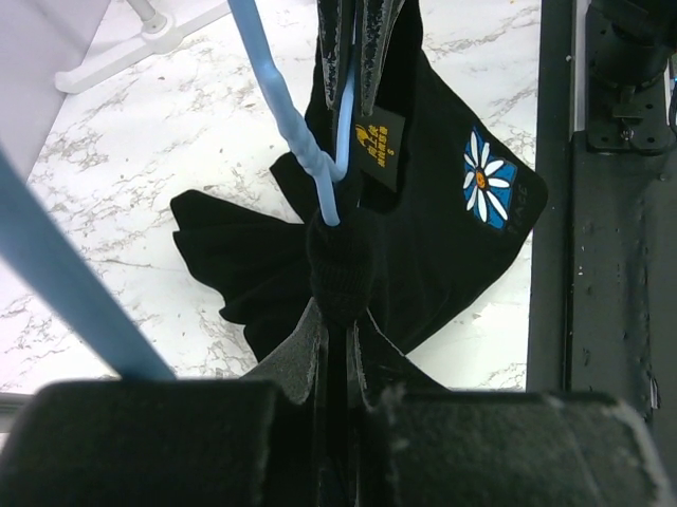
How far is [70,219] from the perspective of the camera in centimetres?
57.1

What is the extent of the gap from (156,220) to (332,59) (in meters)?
0.479

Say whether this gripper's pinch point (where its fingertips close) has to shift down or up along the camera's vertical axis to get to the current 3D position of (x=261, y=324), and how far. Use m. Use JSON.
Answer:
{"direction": "down", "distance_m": 0.050}

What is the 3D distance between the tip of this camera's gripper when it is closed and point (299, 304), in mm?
264

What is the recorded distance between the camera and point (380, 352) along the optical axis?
0.094 metres

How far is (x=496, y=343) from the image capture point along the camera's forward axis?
38.5 centimetres

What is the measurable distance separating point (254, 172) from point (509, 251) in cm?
31.5

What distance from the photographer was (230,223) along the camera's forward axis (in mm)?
472

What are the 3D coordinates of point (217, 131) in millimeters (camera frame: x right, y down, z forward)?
(-172, -167, 558)

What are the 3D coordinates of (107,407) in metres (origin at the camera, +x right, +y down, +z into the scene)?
(-0.019, 0.012, 0.033)

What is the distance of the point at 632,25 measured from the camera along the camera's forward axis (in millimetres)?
352

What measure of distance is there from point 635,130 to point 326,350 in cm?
45.4

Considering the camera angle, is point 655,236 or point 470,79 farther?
point 470,79

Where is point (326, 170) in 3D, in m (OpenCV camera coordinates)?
(-0.004, -0.019, 0.095)

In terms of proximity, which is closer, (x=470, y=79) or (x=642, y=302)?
(x=642, y=302)

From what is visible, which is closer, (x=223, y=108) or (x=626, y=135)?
(x=626, y=135)

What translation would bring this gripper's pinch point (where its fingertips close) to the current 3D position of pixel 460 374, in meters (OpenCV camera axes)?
(0.109, 0.092, 0.234)

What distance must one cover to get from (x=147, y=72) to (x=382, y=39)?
25.70 inches

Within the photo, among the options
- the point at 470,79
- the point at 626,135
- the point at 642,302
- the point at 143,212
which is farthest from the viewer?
the point at 143,212

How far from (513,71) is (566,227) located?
202 millimetres

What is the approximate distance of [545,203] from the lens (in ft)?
1.323

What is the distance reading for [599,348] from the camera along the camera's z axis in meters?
0.362

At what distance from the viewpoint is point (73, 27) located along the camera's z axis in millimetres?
671

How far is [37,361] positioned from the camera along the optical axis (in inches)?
19.74

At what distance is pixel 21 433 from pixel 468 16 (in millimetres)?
613

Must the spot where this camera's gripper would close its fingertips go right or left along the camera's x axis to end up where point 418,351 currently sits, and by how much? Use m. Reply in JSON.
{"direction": "right", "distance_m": 0.073}

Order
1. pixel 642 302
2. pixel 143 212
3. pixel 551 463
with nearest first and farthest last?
pixel 551 463 < pixel 642 302 < pixel 143 212
